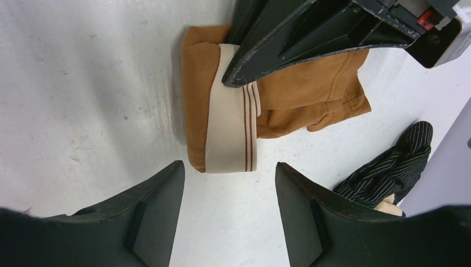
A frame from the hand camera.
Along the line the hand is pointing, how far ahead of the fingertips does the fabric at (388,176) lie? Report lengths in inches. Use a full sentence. The fabric at (388,176) lies ahead of the gripper tips, along the gripper axis, by 4.3 inches.
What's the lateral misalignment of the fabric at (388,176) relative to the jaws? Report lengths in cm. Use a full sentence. With respect to the gripper tips, the lateral displacement of the fabric at (388,176) is 25.0 centimetres to the right.
